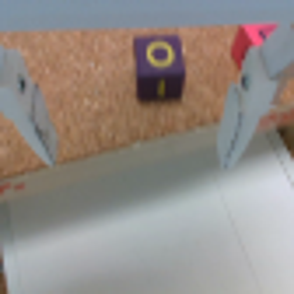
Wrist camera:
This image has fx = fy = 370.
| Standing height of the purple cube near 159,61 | 3 cm |
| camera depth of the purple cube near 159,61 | 26 cm |
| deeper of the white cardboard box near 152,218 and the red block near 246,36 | the white cardboard box |
